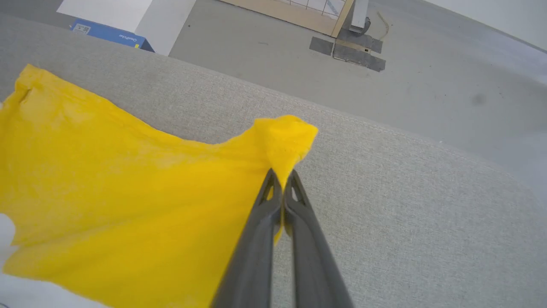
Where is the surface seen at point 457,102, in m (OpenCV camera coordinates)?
(0.645, -0.175, 0.720)

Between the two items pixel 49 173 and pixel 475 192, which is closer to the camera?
pixel 49 173

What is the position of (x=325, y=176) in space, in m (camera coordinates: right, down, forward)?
(0.059, 0.027, 0.239)

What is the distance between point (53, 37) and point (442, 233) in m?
0.541

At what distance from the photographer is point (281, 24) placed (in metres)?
0.735

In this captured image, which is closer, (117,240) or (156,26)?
(117,240)

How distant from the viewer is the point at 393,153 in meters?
0.259

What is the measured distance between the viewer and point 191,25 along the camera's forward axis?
2.368ft

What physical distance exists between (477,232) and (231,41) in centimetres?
77.4

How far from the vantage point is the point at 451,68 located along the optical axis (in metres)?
0.746

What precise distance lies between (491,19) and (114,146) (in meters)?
1.079

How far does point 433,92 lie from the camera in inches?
28.51

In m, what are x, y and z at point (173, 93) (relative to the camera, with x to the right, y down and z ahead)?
(-0.119, -0.071, 0.251)

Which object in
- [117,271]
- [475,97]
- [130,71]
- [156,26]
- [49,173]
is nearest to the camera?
[117,271]

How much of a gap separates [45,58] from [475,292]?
58.7cm

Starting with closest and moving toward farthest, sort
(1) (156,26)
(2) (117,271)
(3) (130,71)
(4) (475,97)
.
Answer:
1. (2) (117,271)
2. (3) (130,71)
3. (1) (156,26)
4. (4) (475,97)

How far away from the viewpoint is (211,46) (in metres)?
0.709

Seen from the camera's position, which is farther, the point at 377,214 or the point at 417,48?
the point at 417,48

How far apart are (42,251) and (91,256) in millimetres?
48

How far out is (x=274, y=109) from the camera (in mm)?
256

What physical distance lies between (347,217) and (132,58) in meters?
0.316

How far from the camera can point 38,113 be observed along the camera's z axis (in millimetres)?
230

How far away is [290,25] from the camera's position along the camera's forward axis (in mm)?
737
